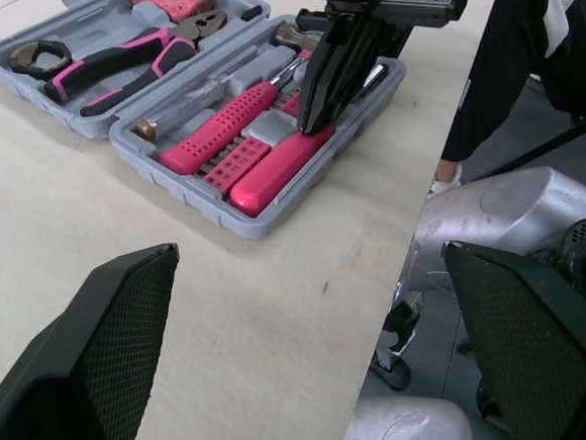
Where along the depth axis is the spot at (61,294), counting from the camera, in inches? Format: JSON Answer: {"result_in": 7.6}
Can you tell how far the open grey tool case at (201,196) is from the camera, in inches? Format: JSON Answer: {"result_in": 8.3}
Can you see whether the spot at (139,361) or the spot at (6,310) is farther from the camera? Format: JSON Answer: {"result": "spot at (6,310)"}
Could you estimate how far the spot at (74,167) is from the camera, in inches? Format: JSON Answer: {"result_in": 9.5}
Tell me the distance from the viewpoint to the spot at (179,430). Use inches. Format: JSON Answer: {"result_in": 6.4}
